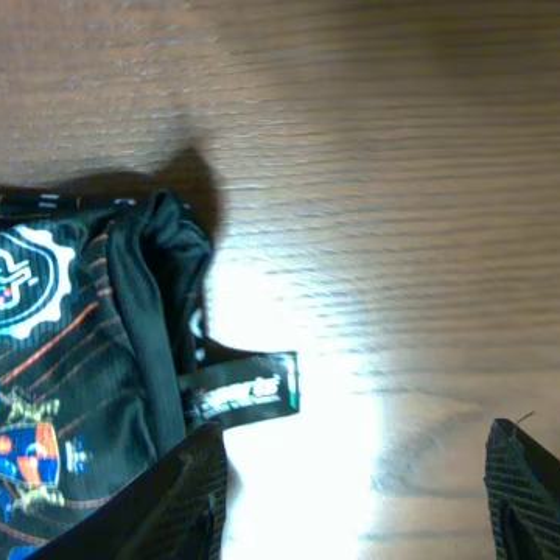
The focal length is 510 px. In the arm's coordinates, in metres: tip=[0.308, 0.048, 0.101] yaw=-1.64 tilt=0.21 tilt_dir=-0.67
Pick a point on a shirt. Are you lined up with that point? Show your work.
Shirt: pixel (16, 343)
Spot straight below the gripper: (321, 293)
Offset right in the image ≈ -0.111 m
Offset up in the image ≈ -0.013 m
Image right, in the arm's axes = (cos(yaw), sin(yaw)) = (cos(-1.64), sin(-1.64)) = (-0.069, -0.998)
Image up, in the arm's axes = (-sin(yaw), cos(yaw)) = (0.998, -0.069)
Move = offset right · image right + offset up · image up = -0.111 · (-0.069, -0.998) + (-0.013) · (0.998, -0.069) = (-0.005, 0.112) m
New position = tip + move = (0.308, 0.048) + (-0.005, 0.112) = (0.303, 0.160) m
Distance to move = √((-0.005)² + 0.112²) = 0.112 m
Lined up (within 0.02 m)? 0.112 ≥ 0.02, so no
